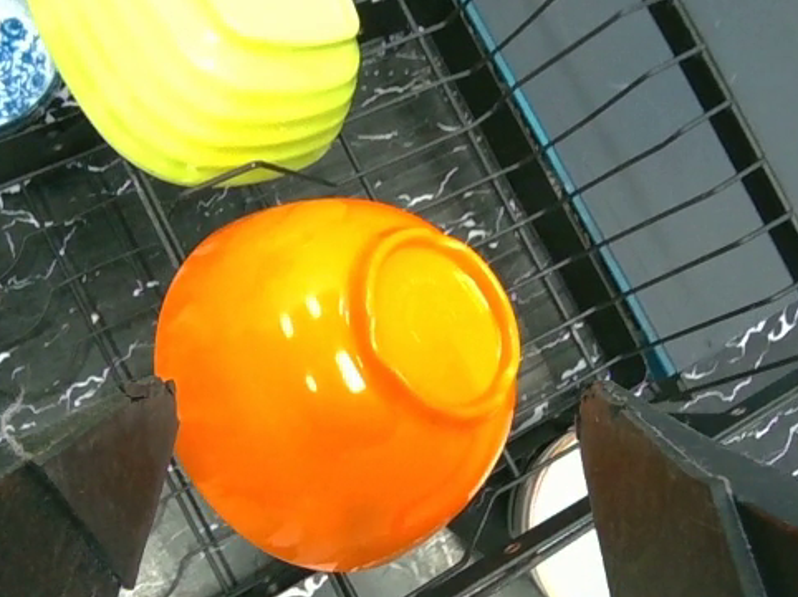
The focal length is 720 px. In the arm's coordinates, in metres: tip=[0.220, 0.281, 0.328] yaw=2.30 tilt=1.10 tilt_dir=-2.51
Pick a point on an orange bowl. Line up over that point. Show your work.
Orange bowl: at (336, 376)
Going straight down, the gripper lands at: (357, 404)
Gap right in the picture ≈ -0.005 m
Gap up in the picture ≈ 0.006 m
Picture right, in the arm's axes = (cos(yaw), sin(yaw)) = (cos(2.30), sin(2.30)) = (-0.666, 0.746)
Picture up, in the arm's axes = (-sin(yaw), cos(yaw)) = (-0.746, -0.666)
Move = gap right × picture right + gap up × picture up = -0.005 × (-0.666, 0.746) + 0.006 × (-0.746, -0.666) = (-0.001, -0.008) m
New position = tip + move = (0.220, 0.281) + (-0.001, -0.008) = (0.219, 0.273) m
Distance to move = √((-0.001)² + (-0.008)²) = 0.008 m
Lined up already (within 0.02 m)? 0.008 < 0.02, so yes
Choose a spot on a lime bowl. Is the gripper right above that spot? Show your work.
Lime bowl: at (206, 38)
Going straight down, the gripper lands at: (357, 404)
Gap right in the picture ≈ -0.041 m
Gap up in the picture ≈ 0.100 m
Picture right, in the arm's axes = (cos(yaw), sin(yaw)) = (cos(2.30), sin(2.30)) = (-0.666, 0.746)
Picture up, in the arm's axes = (-sin(yaw), cos(yaw)) = (-0.746, -0.666)
Move = gap right × picture right + gap up × picture up = -0.041 × (-0.666, 0.746) + 0.100 × (-0.746, -0.666) = (-0.047, -0.097) m
New position = tip + move = (0.220, 0.281) + (-0.047, -0.097) = (0.173, 0.184) m
Distance to move = √((-0.047)² + (-0.097)²) = 0.108 m
Lined up (within 0.02 m)? 0.108 ≥ 0.02, so no
